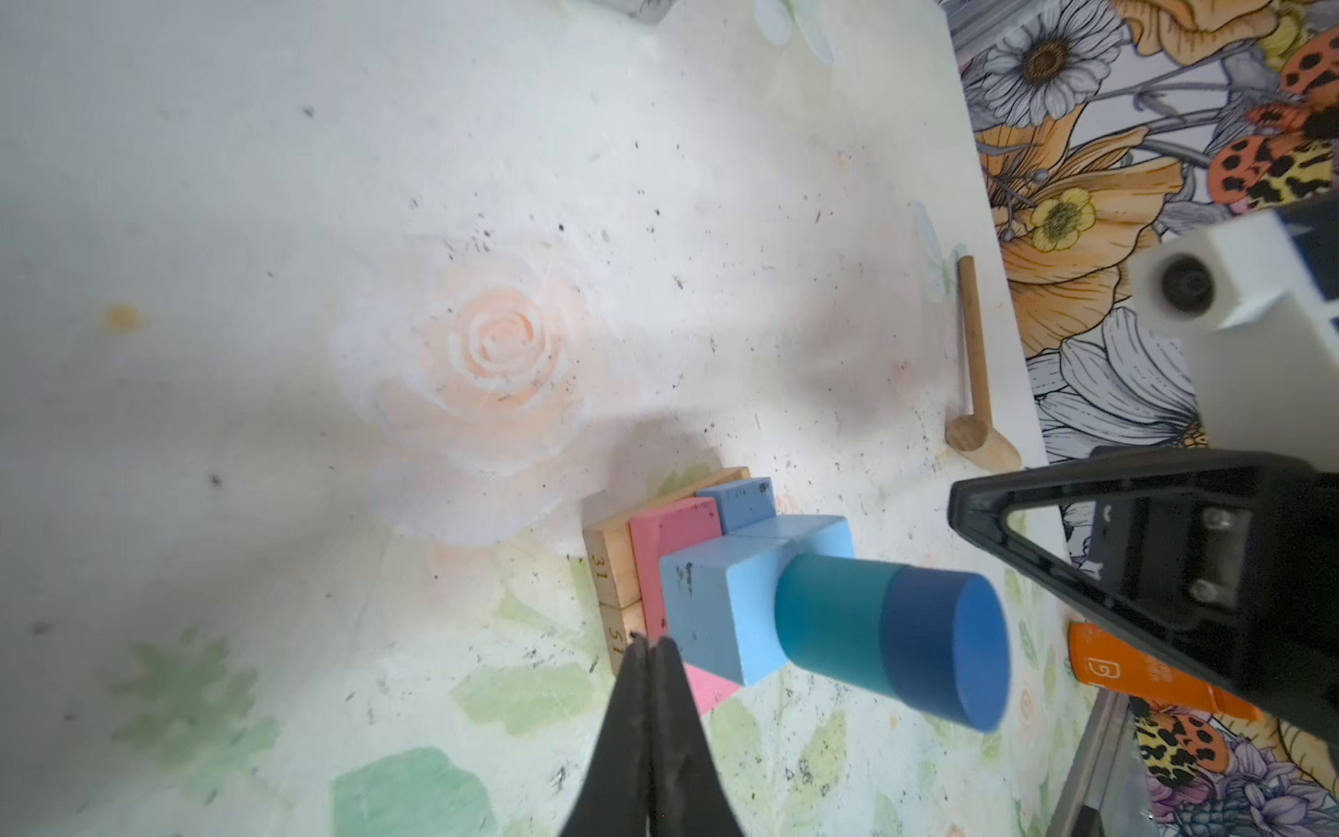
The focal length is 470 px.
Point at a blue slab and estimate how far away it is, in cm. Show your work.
Pixel: (718, 579)
Edge pixels: (665, 605), (774, 612)
Span in the image = sqrt((774 - 665)^2 + (612 - 605)^2) = 109 px
Actual span: about 3.2 cm
Distance = focal length * actual span / span in the image = 470 * 3.2 / 109 = 13.8 cm
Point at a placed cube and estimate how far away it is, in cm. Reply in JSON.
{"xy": [820, 533], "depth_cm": 14.9}
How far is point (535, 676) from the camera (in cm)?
14.8
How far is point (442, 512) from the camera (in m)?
0.14
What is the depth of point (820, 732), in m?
0.22
